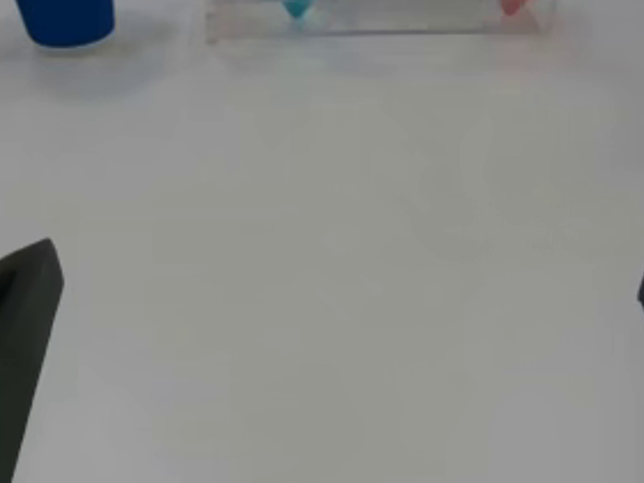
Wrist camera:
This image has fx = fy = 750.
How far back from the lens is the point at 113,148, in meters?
Estimated at 0.41 meters.
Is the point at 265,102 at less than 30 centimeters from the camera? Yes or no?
no
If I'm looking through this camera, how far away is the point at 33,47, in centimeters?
51 centimeters, roughly.
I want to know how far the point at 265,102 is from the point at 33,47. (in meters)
Looks like 0.18 meters.
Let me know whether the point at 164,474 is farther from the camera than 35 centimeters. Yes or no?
no
